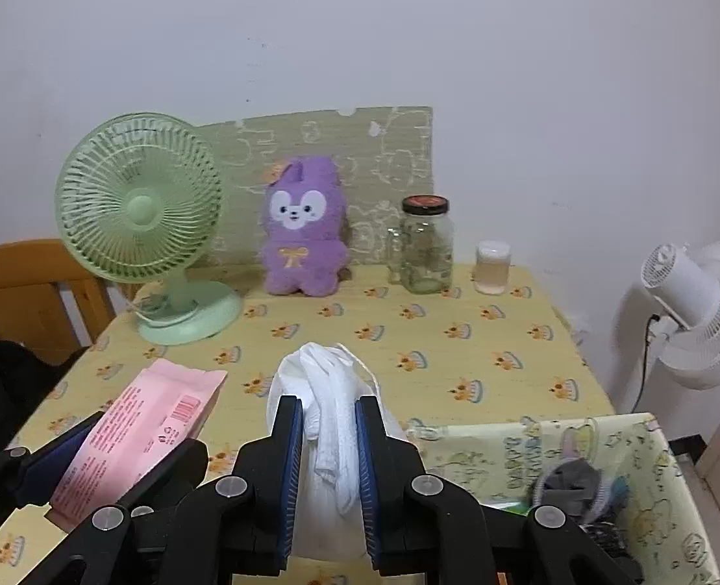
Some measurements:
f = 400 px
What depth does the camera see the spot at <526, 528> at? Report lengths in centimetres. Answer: about 6.6cm
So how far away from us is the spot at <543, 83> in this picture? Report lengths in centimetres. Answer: about 55.9cm
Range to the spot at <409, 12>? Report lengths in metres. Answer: about 0.521m
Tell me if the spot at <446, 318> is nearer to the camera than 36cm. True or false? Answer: false
